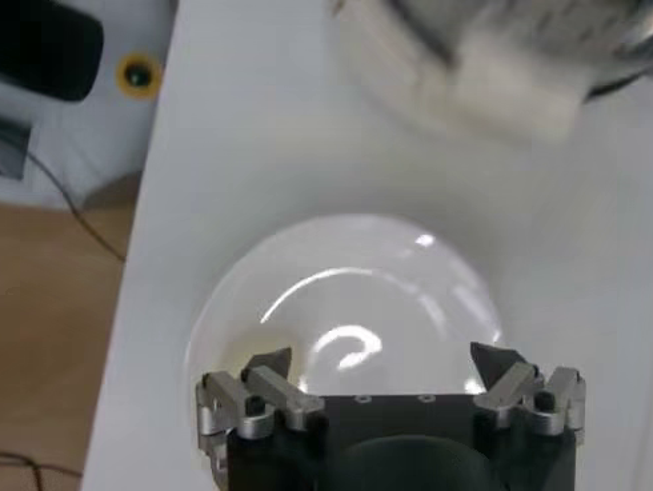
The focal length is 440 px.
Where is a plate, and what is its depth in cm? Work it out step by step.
Pixel: (348, 307)
Edge pixels: (205, 304), (493, 304)
Size in pixels = 493 − 205 = 288 px
Actual size ≈ 27.6 cm
Distance from the camera = focal length × actual size ÷ size in pixels = 440 × 27.6 ÷ 288 = 42.2 cm
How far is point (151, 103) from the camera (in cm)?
86.1
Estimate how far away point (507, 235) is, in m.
0.469
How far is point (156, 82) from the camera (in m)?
0.854
